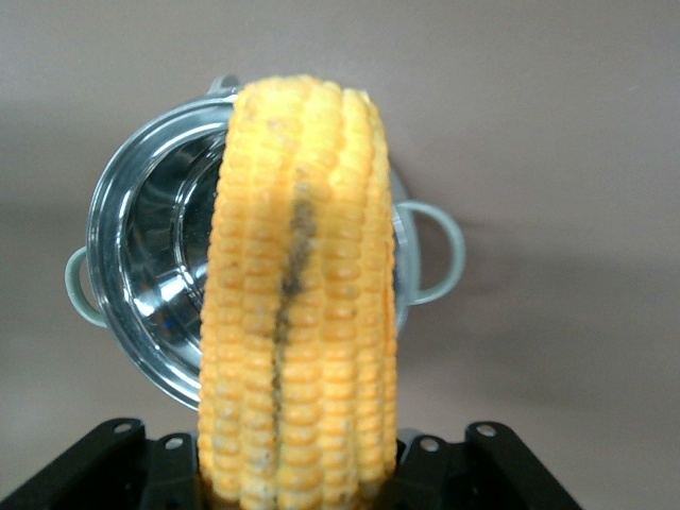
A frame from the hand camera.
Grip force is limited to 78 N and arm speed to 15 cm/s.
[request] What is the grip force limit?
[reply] 78 N
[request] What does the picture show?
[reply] A black gripper holds a yellow ear of corn with a dark streak above a shiny metal pot on a plain surface.
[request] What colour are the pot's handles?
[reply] The handles are pale green.
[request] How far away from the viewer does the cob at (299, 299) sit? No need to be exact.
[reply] 4in
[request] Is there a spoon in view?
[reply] No, there is no spoon in view.
